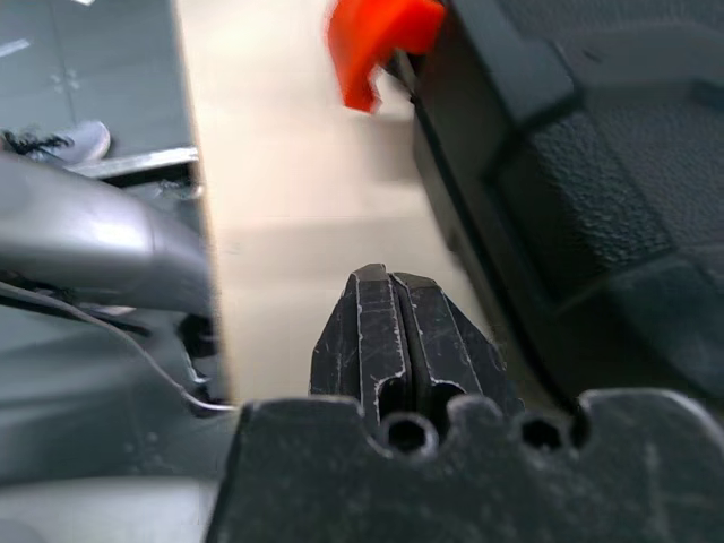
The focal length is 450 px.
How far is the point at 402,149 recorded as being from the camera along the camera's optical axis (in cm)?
17.0

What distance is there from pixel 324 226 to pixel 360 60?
0.183 ft

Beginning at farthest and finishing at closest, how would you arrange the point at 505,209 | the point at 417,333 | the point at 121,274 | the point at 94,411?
the point at 94,411 > the point at 121,274 > the point at 505,209 > the point at 417,333

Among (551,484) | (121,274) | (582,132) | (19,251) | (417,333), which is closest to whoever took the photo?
(551,484)

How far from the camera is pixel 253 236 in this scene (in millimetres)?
156

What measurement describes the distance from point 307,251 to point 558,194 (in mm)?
86

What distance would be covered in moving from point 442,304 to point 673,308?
0.138 feet

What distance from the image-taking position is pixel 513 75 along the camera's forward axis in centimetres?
9.9

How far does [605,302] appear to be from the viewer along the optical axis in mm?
87

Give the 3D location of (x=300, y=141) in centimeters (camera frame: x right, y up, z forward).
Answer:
(-2.2, 4.9, 17.1)

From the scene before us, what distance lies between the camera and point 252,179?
165mm

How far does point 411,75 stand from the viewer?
0.15 metres

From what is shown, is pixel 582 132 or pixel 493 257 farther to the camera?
pixel 493 257

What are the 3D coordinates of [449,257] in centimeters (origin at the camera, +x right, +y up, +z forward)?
(3.2, 0.4, 15.8)

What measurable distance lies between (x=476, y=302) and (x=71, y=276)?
321 mm

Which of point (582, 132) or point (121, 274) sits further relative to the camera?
point (121, 274)

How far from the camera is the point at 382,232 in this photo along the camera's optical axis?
16.0 cm

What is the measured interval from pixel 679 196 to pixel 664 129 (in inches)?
0.62

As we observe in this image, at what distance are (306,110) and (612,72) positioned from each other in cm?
11.1

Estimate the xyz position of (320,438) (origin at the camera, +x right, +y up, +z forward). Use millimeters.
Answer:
(-5, -22, 57)

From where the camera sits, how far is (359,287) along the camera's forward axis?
8.7 cm

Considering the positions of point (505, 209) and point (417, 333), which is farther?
point (505, 209)

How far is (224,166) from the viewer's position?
0.17 m
